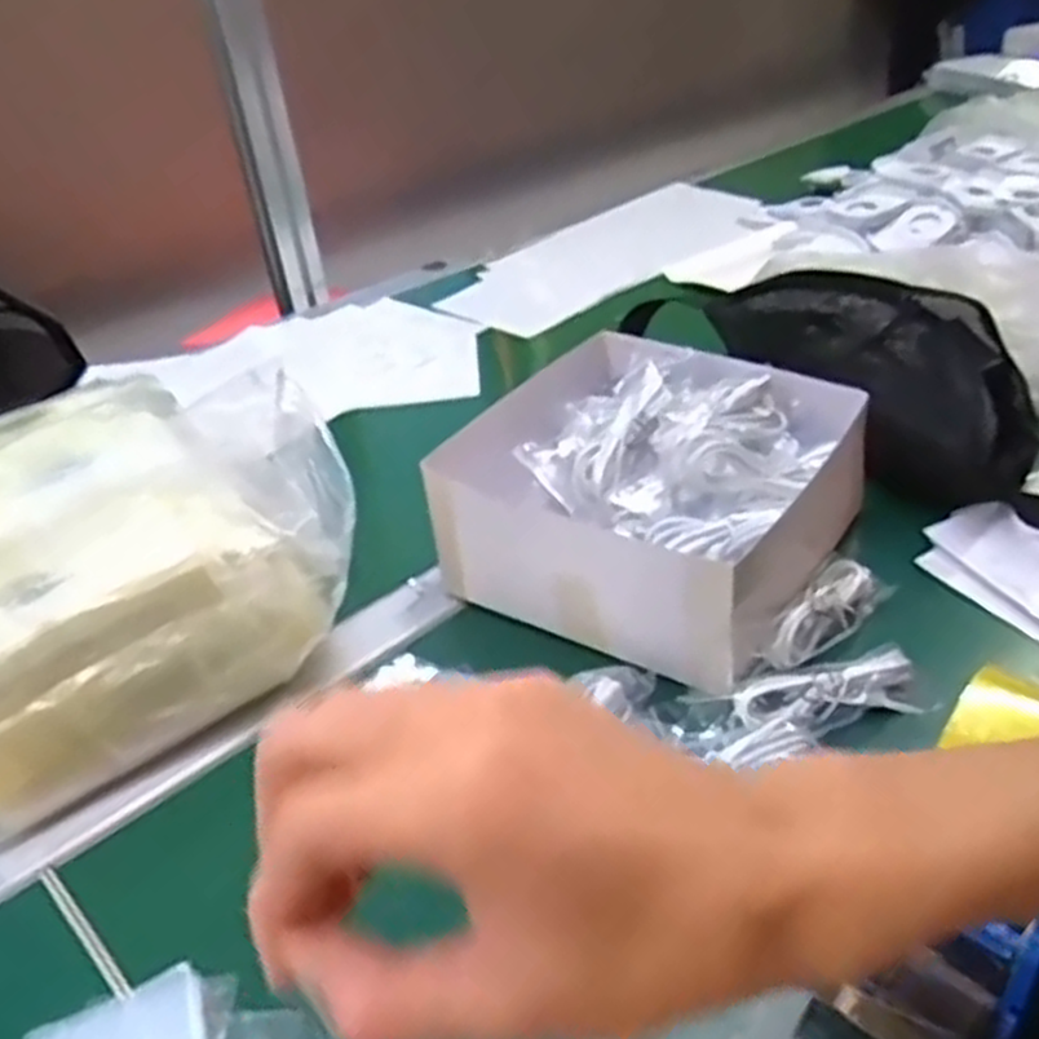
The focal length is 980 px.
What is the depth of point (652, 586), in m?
0.57
